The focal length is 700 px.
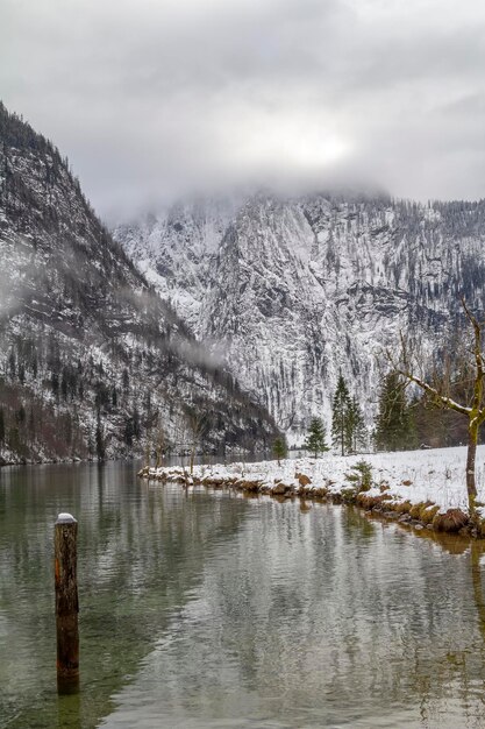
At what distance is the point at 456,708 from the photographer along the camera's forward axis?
10484 millimetres

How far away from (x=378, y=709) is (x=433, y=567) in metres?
11.9

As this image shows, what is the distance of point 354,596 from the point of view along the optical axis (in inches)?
720

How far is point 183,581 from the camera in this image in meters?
21.0

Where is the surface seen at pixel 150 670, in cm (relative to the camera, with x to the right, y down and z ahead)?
(-169, 563, 1293)

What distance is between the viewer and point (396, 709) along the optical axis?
10570 millimetres

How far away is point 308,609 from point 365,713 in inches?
263

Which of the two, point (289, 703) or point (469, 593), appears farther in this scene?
point (469, 593)

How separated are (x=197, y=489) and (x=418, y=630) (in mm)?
54894

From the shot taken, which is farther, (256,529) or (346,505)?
(346,505)

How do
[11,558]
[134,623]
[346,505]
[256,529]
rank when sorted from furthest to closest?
[346,505], [256,529], [11,558], [134,623]

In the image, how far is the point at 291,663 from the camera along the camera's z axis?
1305 cm

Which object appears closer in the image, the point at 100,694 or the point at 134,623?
the point at 100,694

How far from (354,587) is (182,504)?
3217 cm

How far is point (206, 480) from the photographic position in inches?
3059

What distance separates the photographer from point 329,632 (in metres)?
15.0

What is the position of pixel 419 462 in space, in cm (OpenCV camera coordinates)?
(1494, 831, 5925)

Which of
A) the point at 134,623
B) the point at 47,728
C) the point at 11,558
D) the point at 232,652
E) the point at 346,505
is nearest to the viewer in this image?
the point at 47,728

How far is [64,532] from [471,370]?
30746 mm

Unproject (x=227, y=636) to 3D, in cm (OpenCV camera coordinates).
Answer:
(-33, 584, 1507)

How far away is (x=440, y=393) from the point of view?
3055cm

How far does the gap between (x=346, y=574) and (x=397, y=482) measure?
82.5 ft

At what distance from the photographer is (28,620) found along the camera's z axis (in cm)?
1686
